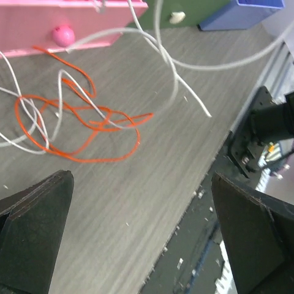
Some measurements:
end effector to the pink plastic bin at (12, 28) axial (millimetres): 105
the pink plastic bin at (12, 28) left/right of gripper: left
